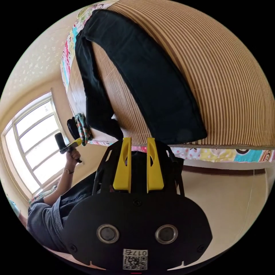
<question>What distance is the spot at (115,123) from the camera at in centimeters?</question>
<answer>29.4 centimeters</answer>
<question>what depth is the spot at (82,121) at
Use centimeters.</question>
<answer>58.3 centimeters</answer>
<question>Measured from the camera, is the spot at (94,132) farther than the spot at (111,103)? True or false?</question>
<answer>true</answer>
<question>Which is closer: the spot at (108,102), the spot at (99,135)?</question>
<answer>the spot at (108,102)</answer>
